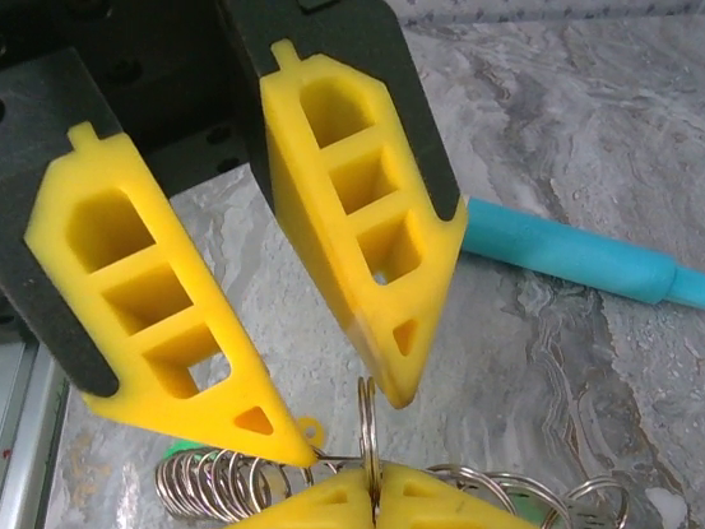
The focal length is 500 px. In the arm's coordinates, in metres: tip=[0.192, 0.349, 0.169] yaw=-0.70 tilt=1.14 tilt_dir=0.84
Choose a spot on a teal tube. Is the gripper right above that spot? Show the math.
Teal tube: at (504, 235)
Going straight down, the gripper lands: below the picture
Gap right in the picture ≈ 0.092 m
Gap up in the picture ≈ 0.199 m
Picture right, in the arm's axes = (cos(yaw), sin(yaw)) = (cos(-0.70), sin(-0.70)) = (0.765, -0.644)
Picture up, in the arm's axes = (-sin(yaw), cos(yaw)) = (0.644, 0.765)
Move = gap right * picture right + gap up * picture up = 0.092 * (0.765, -0.644) + 0.199 * (0.644, 0.765) = (0.199, 0.093) m
Target = tip + move = (0.192, 0.349) + (0.199, 0.093) = (0.391, 0.442) m
Length of the move = sqrt(0.199^2 + 0.093^2) = 0.220 m
Lined up (within 0.02 m)? 0.220 >= 0.02, so no
